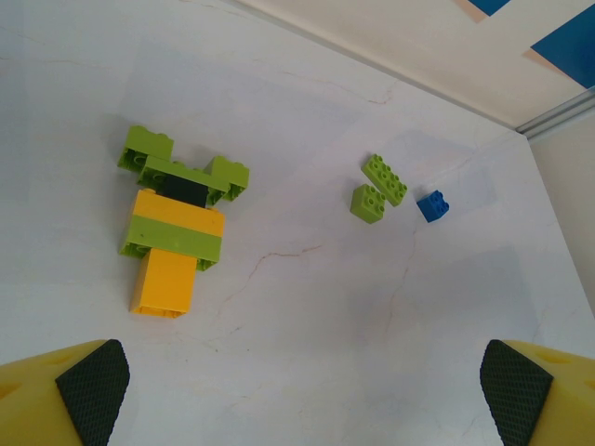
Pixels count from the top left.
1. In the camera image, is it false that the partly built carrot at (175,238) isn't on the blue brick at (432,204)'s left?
yes
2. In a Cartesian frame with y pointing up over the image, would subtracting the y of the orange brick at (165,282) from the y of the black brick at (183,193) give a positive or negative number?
positive
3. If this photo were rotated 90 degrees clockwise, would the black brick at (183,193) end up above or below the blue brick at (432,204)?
above
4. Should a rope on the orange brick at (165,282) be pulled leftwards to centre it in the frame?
no
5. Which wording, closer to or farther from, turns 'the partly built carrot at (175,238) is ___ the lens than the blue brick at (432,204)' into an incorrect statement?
farther from
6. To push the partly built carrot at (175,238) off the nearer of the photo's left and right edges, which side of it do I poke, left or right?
right
